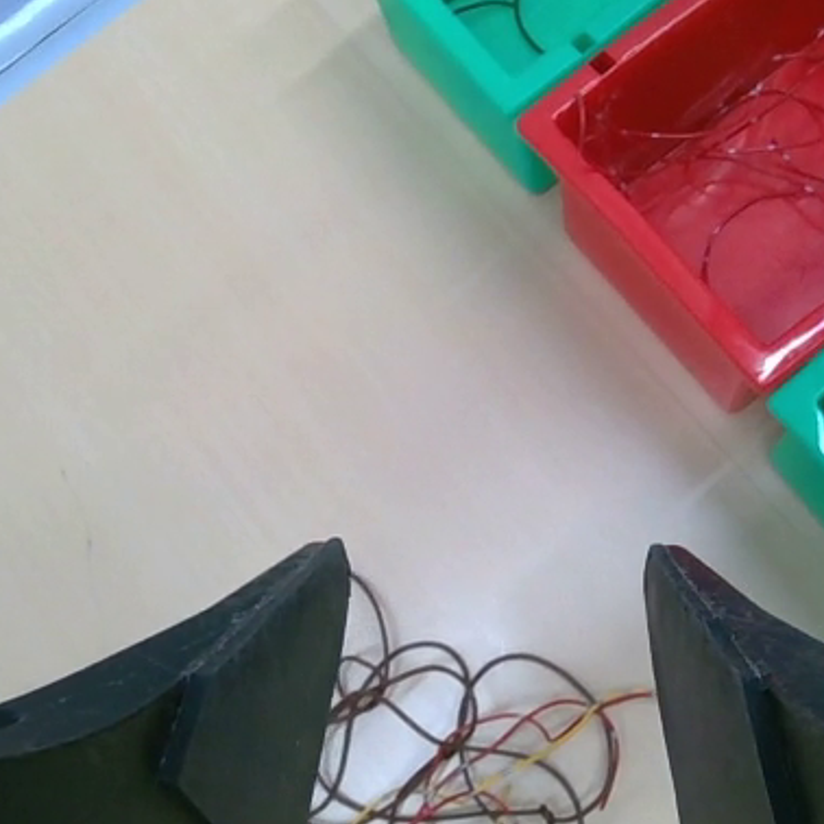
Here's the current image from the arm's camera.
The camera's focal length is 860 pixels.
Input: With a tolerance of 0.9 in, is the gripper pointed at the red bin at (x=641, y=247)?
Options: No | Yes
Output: No
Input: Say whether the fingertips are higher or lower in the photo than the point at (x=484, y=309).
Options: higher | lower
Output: lower
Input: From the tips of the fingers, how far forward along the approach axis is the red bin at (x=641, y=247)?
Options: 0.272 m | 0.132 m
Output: 0.132 m
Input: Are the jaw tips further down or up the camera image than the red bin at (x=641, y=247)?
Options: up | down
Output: down
